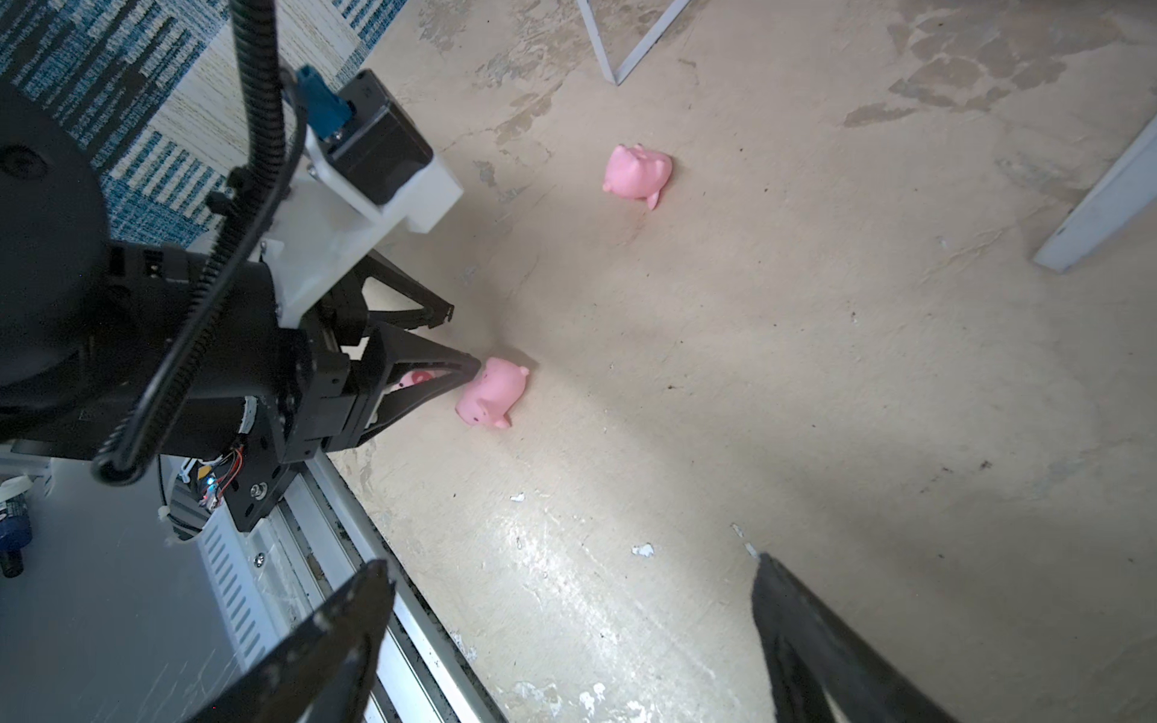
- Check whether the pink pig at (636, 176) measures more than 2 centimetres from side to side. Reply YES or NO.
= YES
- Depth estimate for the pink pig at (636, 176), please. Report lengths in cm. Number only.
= 24.8
